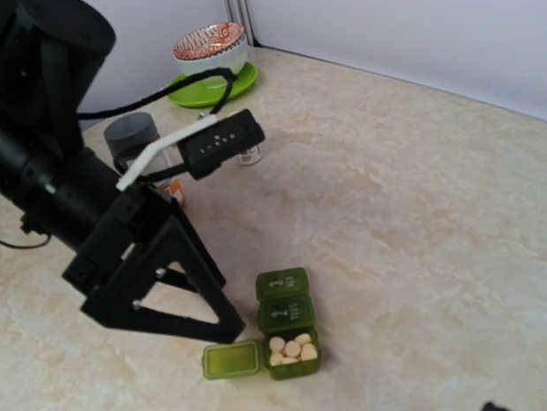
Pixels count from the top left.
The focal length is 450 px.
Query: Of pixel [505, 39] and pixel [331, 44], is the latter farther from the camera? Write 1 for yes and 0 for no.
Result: 1
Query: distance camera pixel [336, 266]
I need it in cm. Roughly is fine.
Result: Close to 39 cm.
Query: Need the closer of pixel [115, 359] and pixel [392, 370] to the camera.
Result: Pixel [392, 370], it seems.
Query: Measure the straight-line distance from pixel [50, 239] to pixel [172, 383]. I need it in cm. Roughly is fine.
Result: Just about 25 cm.
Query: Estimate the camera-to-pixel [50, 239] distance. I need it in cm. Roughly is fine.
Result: It's 48 cm away.
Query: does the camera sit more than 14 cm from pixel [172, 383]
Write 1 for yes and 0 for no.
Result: 1
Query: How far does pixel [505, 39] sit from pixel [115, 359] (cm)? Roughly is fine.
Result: Around 57 cm.
